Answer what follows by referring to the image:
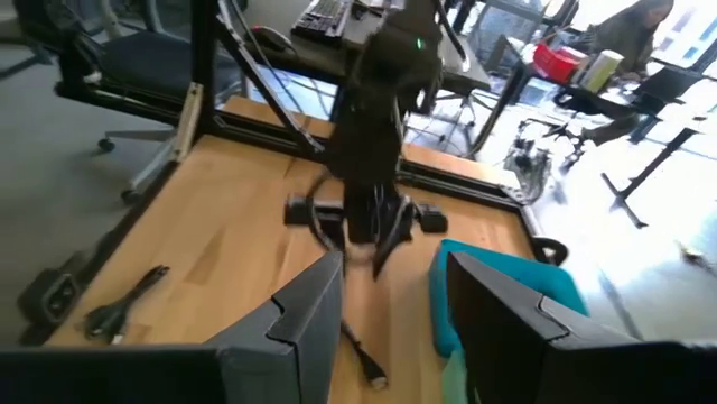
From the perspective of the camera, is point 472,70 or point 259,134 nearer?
point 259,134

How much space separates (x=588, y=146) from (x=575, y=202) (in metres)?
1.020

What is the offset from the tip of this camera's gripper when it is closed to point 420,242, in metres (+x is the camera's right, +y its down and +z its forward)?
(0.097, 0.059, 0.594)

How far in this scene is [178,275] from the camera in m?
0.508

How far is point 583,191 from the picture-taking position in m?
3.009

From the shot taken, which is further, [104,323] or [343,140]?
[104,323]

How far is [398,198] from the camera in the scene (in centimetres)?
35.8

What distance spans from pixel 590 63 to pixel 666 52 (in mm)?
1966

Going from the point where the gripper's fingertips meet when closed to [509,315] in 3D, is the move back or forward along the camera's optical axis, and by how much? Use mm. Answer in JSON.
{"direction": "back", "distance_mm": 39}

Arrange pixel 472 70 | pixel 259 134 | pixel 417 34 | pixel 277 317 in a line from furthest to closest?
pixel 472 70 > pixel 259 134 > pixel 417 34 > pixel 277 317

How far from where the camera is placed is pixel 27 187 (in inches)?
59.64

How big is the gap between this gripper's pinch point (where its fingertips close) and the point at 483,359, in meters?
0.036

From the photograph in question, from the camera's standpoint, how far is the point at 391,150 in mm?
300

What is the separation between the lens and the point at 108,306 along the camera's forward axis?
0.428 m

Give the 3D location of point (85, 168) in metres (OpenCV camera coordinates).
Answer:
(-1.303, -0.158, 1.674)

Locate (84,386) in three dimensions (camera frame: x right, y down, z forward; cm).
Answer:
(-2.7, 1.8, 3.5)

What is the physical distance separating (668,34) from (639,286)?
2.658 m

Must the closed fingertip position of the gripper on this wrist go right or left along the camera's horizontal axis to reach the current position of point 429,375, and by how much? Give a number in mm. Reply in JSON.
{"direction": "right", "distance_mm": 80}

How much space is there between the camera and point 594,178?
127.94 inches

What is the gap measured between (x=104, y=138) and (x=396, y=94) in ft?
6.509

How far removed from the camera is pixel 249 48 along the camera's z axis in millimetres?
737

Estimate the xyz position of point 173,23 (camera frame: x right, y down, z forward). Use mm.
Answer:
(-914, -855, 1711)

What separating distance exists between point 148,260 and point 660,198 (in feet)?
13.095

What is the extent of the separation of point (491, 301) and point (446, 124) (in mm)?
3271

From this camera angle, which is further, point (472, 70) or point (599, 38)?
point (599, 38)

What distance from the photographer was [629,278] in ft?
7.518

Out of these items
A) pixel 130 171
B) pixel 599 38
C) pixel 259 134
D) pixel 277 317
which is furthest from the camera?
pixel 599 38
